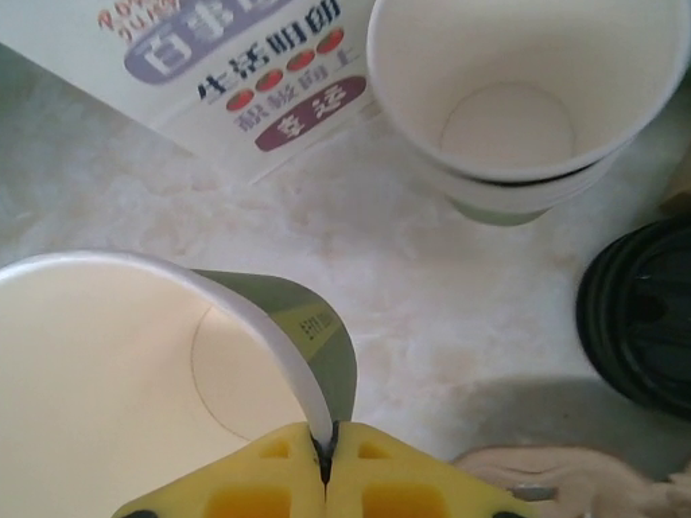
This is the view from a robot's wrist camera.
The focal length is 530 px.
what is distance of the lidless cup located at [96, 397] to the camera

Maybe 0.140 m.

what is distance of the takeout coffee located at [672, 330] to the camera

Maybe 0.243 m.

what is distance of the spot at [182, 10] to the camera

Maybe 0.182 m.

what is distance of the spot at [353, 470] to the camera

Maybe 0.073 m.

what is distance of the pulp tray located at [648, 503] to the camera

Maybe 0.236 m.

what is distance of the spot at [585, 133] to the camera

Maybe 0.226 m.

